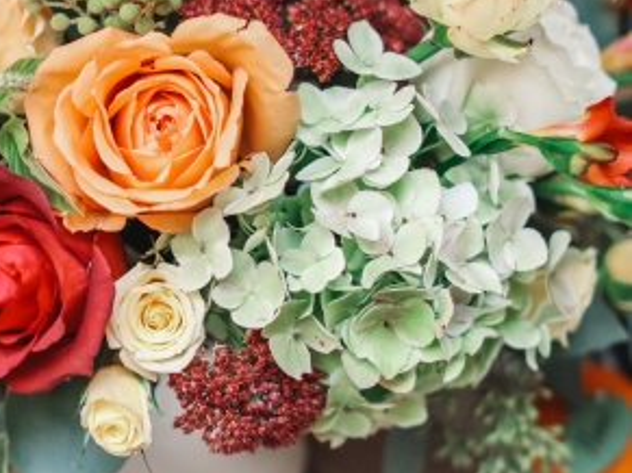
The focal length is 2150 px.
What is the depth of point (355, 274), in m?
0.72
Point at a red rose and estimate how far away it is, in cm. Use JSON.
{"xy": [7, 289], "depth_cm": 70.7}
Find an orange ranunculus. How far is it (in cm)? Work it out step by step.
Position in the image: (159, 118)
Edges: (38, 157), (292, 74)
Span in pixels = sqrt((292 - 38)^2 + (157 - 74)^2) = 267 px
True span ≈ 8.8 cm
Depth = focal length * true span / span in pixels = 2150 * 8.8 / 267 = 70.9 cm
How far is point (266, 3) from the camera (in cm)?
74.5
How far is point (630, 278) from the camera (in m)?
0.81
